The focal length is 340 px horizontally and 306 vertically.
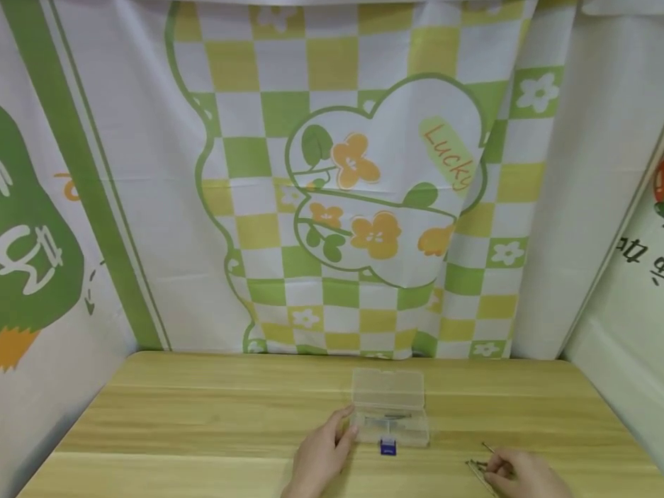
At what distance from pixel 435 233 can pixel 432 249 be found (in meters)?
0.03

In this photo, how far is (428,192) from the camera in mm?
516

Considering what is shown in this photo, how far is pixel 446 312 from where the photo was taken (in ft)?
2.33

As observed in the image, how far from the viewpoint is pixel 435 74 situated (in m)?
0.44

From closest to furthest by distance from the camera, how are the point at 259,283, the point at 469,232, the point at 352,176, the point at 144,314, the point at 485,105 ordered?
the point at 485,105, the point at 352,176, the point at 469,232, the point at 259,283, the point at 144,314

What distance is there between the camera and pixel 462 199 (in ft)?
1.74

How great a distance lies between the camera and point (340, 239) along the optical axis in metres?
0.60

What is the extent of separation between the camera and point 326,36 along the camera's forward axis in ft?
1.50

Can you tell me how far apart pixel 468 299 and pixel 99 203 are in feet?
2.35

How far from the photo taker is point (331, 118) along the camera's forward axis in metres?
0.51

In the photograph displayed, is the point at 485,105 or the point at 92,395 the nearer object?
the point at 485,105

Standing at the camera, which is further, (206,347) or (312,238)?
(206,347)

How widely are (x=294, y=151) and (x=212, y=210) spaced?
18.0 centimetres

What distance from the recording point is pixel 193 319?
0.76 meters

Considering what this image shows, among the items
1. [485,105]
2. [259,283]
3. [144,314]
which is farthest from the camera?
[144,314]

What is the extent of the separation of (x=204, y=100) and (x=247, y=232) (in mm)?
238

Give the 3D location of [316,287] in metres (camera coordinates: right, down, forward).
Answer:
(-0.031, 0.084, 0.674)

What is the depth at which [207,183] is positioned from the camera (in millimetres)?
564

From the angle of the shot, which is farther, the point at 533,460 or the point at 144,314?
the point at 144,314

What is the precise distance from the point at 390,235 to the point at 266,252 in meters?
0.23

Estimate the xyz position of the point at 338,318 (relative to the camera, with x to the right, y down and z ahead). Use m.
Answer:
(0.013, 0.154, 0.684)

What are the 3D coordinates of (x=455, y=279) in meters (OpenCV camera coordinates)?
(0.242, 0.066, 0.660)

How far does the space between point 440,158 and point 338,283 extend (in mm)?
307
